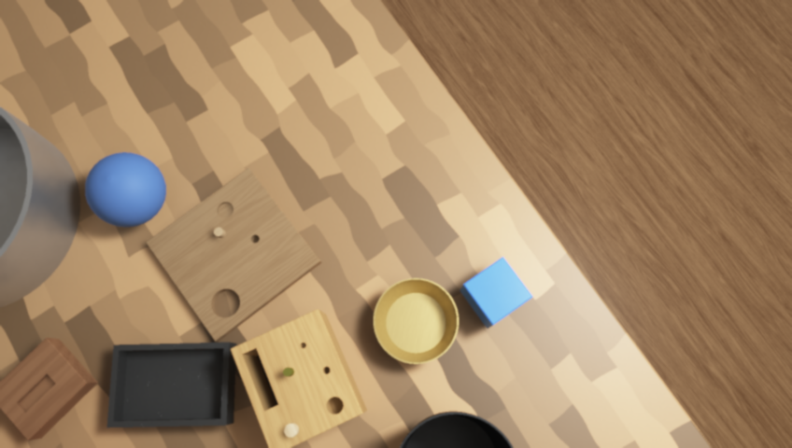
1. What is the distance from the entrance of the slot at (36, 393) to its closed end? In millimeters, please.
5
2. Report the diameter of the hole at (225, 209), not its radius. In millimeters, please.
15
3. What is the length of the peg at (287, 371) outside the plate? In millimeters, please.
11
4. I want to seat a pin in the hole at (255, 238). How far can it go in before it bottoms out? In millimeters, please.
9
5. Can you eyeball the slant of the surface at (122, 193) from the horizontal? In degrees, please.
29
